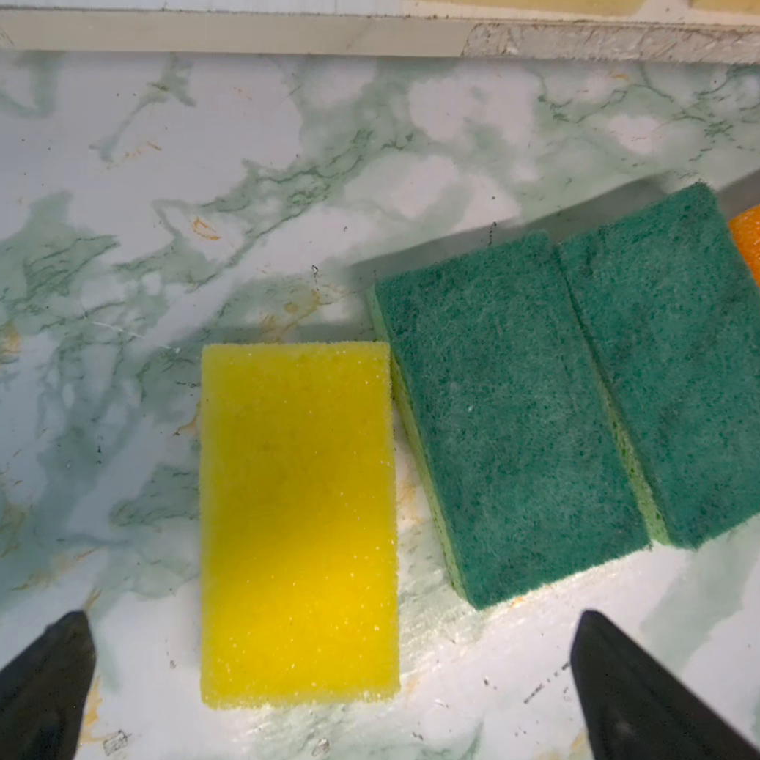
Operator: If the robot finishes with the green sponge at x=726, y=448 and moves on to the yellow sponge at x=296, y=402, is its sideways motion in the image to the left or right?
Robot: left
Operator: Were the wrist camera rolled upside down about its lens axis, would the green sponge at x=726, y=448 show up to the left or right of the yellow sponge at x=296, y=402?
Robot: left
